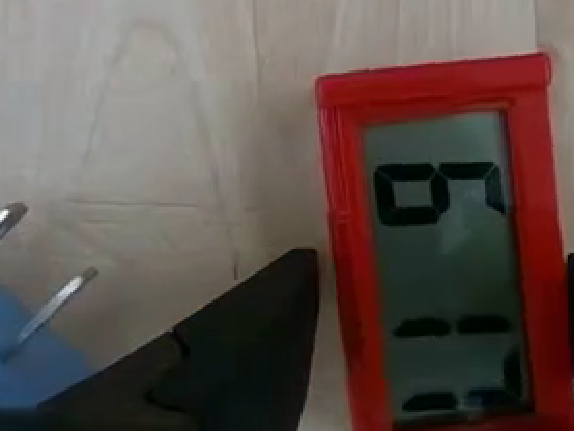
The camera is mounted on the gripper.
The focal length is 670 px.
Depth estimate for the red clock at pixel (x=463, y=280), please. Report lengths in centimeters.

9.2

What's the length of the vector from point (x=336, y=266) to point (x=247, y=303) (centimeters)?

1.3

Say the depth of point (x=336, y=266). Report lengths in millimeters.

91

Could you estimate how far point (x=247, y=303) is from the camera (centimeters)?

8.6

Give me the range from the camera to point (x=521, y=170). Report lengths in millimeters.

88

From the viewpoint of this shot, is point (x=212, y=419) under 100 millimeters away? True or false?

True.

